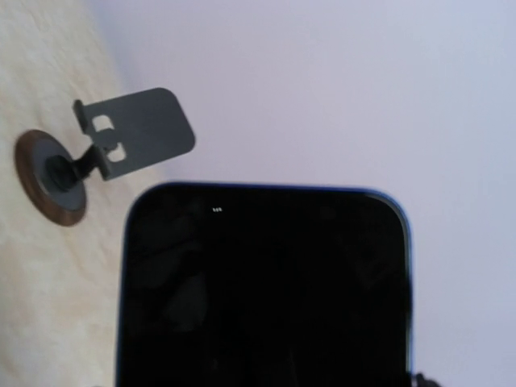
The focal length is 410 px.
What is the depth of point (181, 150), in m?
0.357
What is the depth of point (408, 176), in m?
0.660
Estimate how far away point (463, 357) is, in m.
0.671
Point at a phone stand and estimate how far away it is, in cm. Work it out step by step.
Location: (151, 129)
Opposite edges: (74, 103), (120, 176)
Apparent size = √((120 - 74)² + (176 - 103)²) = 86 px
Real size ≈ 7.0 cm
Depth = focal length × real size / apparent size = 410 × 7.0 / 86 = 33.4 cm
